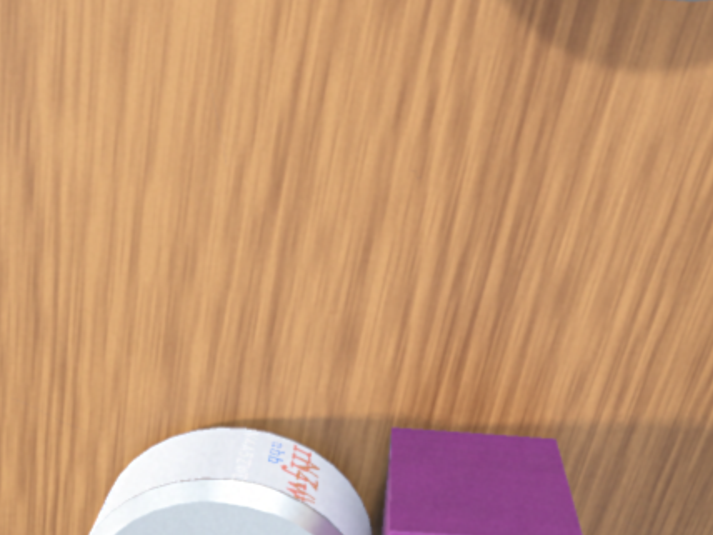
estimated depth of the block at (x=467, y=527): 23.2 cm.
distance from camera to point (x=115, y=534): 25.1 cm.
camera distance point (x=2, y=510) minus point (x=365, y=110): 5.3 cm.
point (x=453, y=132) distance from viewpoint: 24.1 cm.
point (x=250, y=307)–the block at (x=467, y=527) distance: 8.6 cm.
